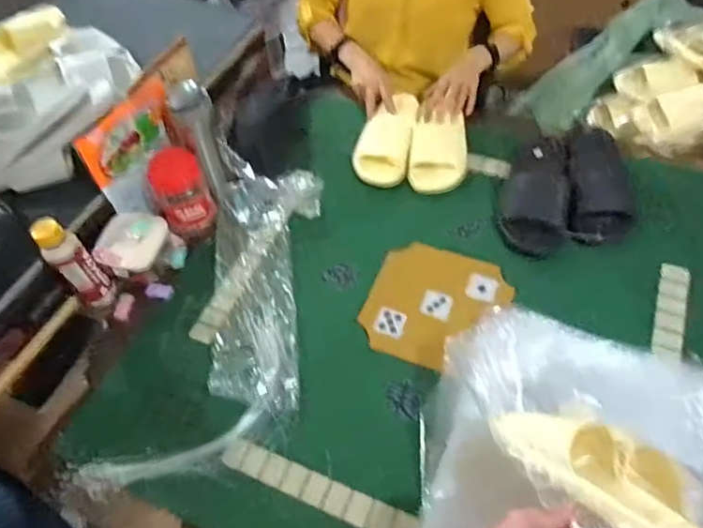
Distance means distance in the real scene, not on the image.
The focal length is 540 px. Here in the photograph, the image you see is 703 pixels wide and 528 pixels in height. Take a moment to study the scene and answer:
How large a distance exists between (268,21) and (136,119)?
71.8cm

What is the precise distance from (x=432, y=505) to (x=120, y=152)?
0.688m

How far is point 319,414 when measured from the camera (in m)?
0.746

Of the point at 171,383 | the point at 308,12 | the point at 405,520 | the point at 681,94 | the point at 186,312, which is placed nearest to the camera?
the point at 405,520

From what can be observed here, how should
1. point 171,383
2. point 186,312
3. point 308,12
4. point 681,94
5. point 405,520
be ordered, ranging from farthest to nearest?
point 308,12 → point 681,94 → point 186,312 → point 171,383 → point 405,520

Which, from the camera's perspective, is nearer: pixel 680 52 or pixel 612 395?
pixel 612 395

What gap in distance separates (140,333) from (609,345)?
0.706m

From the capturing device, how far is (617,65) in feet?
3.509

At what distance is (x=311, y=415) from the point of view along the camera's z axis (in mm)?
746

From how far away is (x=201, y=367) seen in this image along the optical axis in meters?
0.803

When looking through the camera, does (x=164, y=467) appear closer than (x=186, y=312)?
Yes

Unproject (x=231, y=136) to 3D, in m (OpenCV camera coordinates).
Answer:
(-0.238, -0.253, 1.053)

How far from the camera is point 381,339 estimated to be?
0.813 m

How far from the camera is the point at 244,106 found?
106.0 cm

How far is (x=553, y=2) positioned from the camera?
1.678m

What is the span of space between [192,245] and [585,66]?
855mm

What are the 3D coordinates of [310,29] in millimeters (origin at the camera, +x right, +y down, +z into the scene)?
(-90, -513, 1173)

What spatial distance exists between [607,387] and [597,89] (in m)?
0.642

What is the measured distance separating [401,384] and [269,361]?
0.195m

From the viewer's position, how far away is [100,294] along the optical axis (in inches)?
33.27

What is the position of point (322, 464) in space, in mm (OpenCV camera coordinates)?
(-38, 266, 705)

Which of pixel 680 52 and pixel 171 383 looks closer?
pixel 171 383

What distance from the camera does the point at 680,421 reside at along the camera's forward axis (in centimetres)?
69.5
